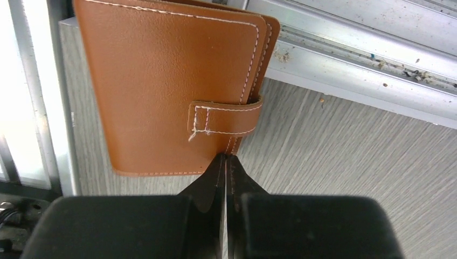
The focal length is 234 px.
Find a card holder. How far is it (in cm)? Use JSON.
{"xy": [166, 81], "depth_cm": 10.6}
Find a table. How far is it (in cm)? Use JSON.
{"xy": [334, 151], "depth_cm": 15.8}
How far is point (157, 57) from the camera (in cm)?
10.0
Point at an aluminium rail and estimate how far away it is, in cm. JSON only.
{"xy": [356, 70], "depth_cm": 14.4}
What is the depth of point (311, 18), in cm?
12.8
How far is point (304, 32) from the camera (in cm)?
13.2
